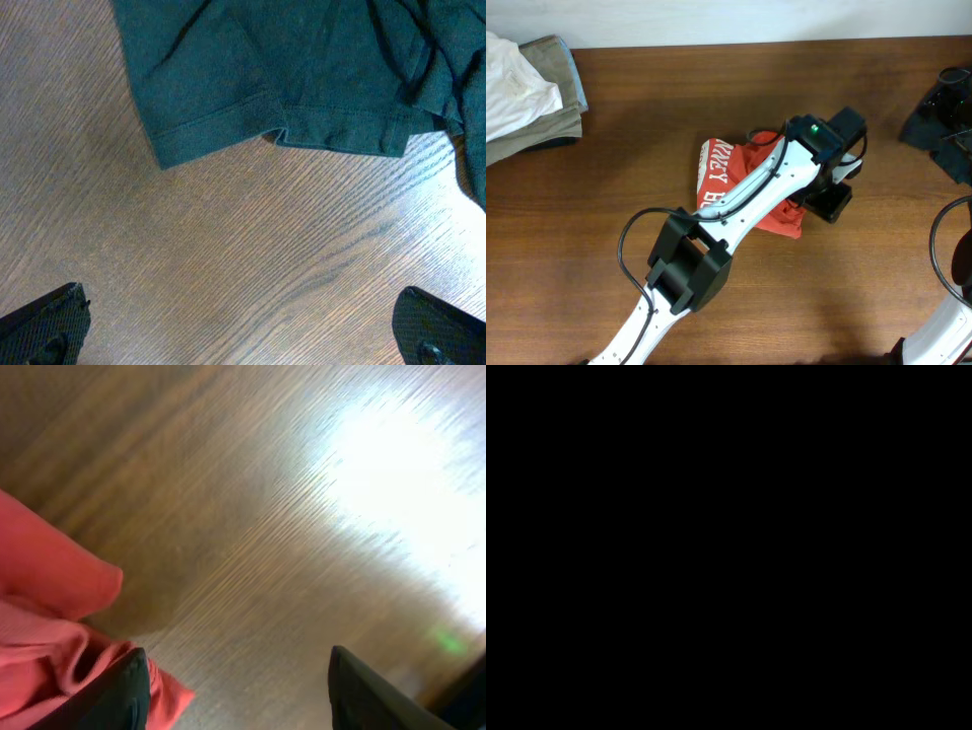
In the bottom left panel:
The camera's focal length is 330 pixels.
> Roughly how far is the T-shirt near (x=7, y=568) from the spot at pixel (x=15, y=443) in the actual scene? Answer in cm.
5.0 cm
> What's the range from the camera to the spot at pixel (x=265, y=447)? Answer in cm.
15.7 cm
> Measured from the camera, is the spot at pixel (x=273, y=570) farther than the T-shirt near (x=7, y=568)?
yes
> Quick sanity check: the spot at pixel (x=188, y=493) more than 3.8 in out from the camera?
yes
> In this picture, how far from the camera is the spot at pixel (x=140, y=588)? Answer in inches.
6.4 in
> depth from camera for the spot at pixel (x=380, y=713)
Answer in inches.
2.4 in
